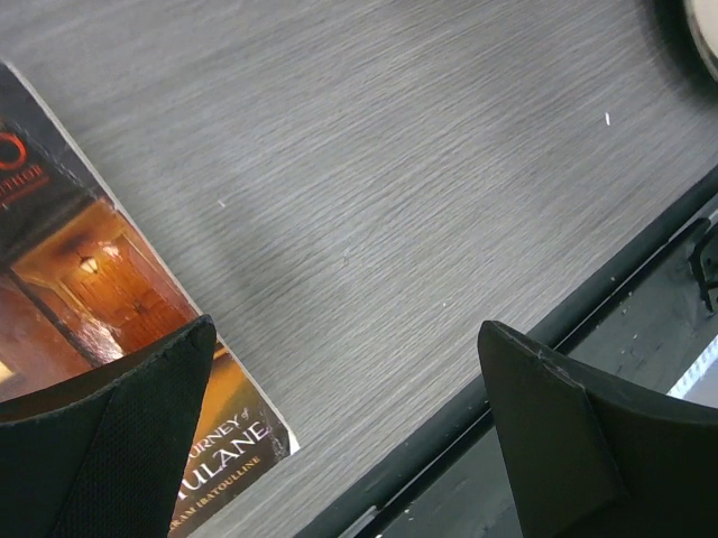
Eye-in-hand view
Q: how much deeper in the frame is pixel 275,478 than pixel 180,218
Give it in centimetres. Round it.
A: 3cm.
Q: how much further back is pixel 159,200 compared to pixel 696,493
Give it in centimetres. Round it.
A: 14cm.
Q: need distance pixel 275,478 to pixel 21,243
Give it in centimetres. Round it.
A: 16cm.
